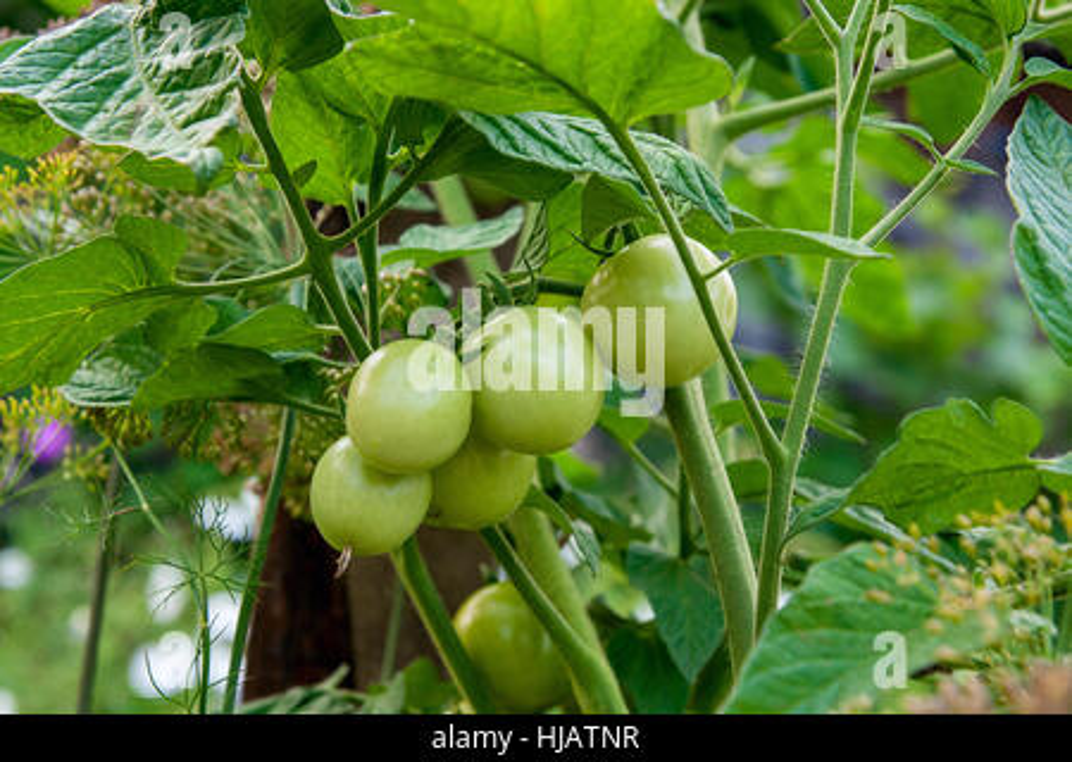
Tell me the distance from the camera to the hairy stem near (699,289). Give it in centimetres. 64 cm
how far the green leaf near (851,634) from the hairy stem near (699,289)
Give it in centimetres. 15 cm
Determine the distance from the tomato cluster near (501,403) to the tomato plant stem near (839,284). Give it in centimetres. 15 cm
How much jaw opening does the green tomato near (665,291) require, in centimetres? 6 cm
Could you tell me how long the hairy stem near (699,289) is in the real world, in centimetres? 15 cm
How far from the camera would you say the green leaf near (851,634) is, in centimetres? 56 cm
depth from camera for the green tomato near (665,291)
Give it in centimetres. 66 cm
